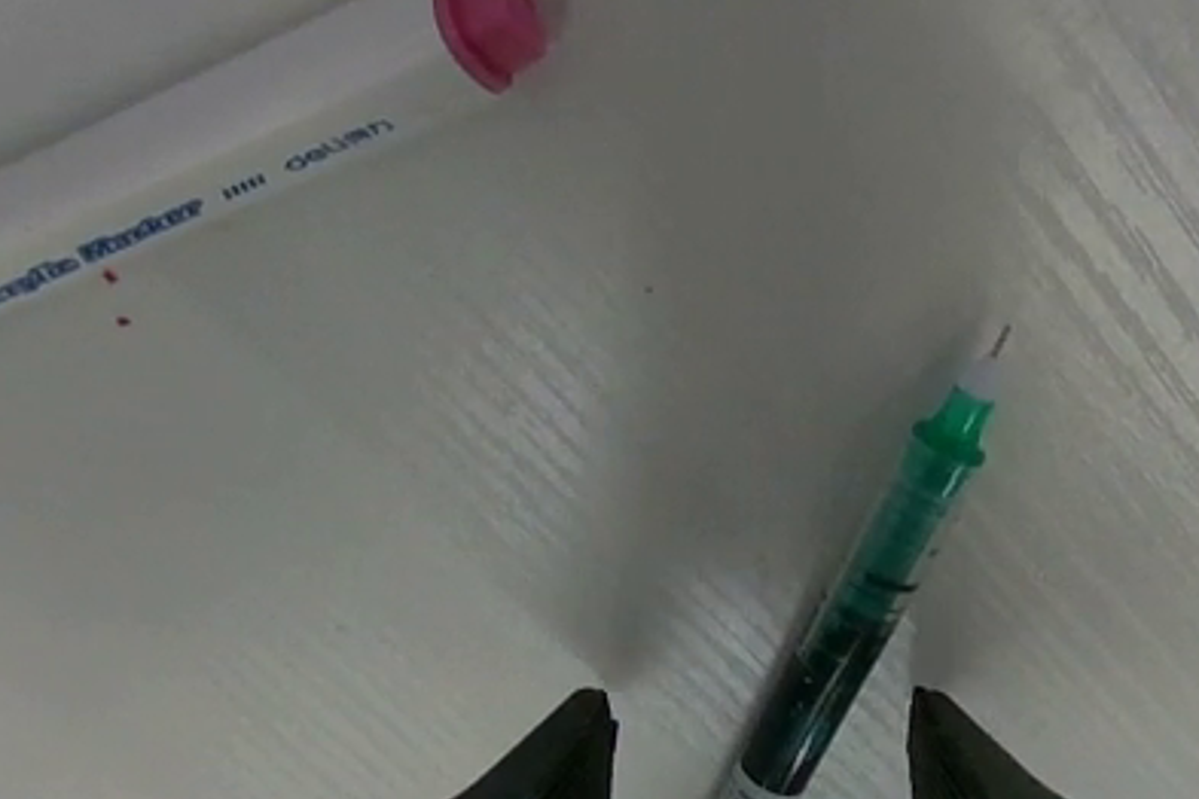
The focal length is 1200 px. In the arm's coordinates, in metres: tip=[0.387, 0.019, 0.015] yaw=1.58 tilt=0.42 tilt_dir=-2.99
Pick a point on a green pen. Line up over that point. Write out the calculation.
Green pen: pixel (846, 638)
Going straight down, the gripper lands at: (758, 682)
Error right in the image ≈ 0.011 m
Error up in the image ≈ 0.009 m
Image right, in the arm's axes = (cos(yaw), sin(yaw)) = (cos(1.58), sin(1.58)) = (-0.009, 1.000)
Image up, in the arm's axes = (-sin(yaw), cos(yaw)) = (-1.000, -0.009)
Move = error right * image right + error up * image up = 0.011 * (-0.009, 1.000) + 0.009 * (-1.000, -0.009) = (-0.009, 0.011) m
New position = tip + move = (0.387, 0.019) + (-0.009, 0.011) = (0.378, 0.030) m
Length of the move = sqrt((-0.009)^2 + 0.011^2) = 0.014 m
Already lined up (within 0.02 m)? 0.014 < 0.02, so yes
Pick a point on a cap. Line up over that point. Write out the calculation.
Cap: pixel (486, 19)
Going straight down, the gripper lands at: (758, 682)
Error right in the image ≈ -0.025 m
Error up in the image ≈ 0.079 m
Image right, in the arm's axes = (cos(yaw), sin(yaw)) = (cos(1.58), sin(1.58)) = (-0.009, 1.000)
Image up, in the arm's axes = (-sin(yaw), cos(yaw)) = (-1.000, -0.009)
Move = error right * image right + error up * image up = -0.025 * (-0.009, 1.000) + 0.079 * (-1.000, -0.009) = (-0.079, -0.026) m
New position = tip + move = (0.387, 0.019) + (-0.079, -0.026) = (0.308, -0.007) m
Length of the move = sqrt((-0.079)^2 + (-0.026)^2) = 0.083 m
Already lined up (within 0.02 m)? 0.083 >= 0.02, so no
